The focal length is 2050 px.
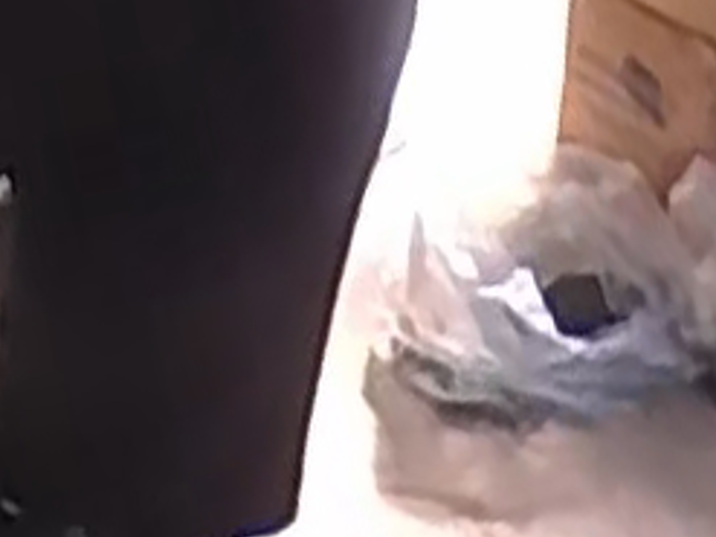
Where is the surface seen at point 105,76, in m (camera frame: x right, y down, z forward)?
(-0.087, -0.067, 0.741)

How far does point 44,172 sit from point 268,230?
9.6 cm

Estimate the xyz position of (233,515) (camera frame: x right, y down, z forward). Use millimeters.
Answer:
(-54, 109, 927)

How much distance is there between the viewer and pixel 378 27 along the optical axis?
70.8 cm

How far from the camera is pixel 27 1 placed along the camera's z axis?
718 millimetres

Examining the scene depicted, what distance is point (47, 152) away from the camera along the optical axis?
81.1 cm

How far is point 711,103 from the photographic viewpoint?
139.1cm

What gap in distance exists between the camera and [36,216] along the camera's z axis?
33.44 inches

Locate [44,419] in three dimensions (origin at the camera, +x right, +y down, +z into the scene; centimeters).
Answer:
(-13.5, 6.6, 92.5)

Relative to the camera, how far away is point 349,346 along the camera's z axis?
1224 mm

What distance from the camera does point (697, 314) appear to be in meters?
1.213

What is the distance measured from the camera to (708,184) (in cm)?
121.0

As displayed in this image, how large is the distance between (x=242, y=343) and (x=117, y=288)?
54 millimetres

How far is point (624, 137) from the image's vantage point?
1442 millimetres

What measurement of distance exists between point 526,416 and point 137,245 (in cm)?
42.1
